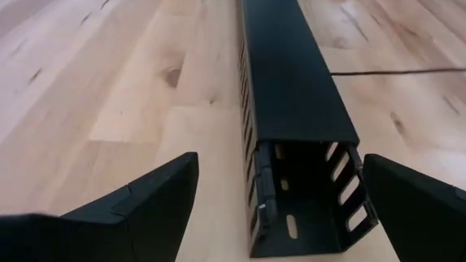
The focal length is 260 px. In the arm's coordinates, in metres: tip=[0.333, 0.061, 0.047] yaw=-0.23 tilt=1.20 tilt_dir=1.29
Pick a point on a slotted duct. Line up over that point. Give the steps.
Slotted duct: pixel (284, 93)
Going straight down, the gripper lands at: (271, 216)
Error right in the image ≈ 0.001 m
Error up in the image ≈ 0.048 m
Image right, in the arm's axes = (cos(yaw), sin(yaw)) = (cos(-0.23), sin(-0.23)) = (0.974, -0.228)
Image up, in the arm's axes = (-sin(yaw), cos(yaw)) = (0.228, 0.974)
Move = error right · image right + error up · image up = 0.001 · (0.974, -0.228) + 0.048 · (0.228, 0.974) = (0.012, 0.047) m
Target = tip + move = (0.333, 0.061) + (0.012, 0.047) = (0.345, 0.108) m
Length of the move = √(0.012² + 0.047²) = 0.049 m
Lined up before the move (within 0.02 m)? 0.049 ≥ 0.02, so no
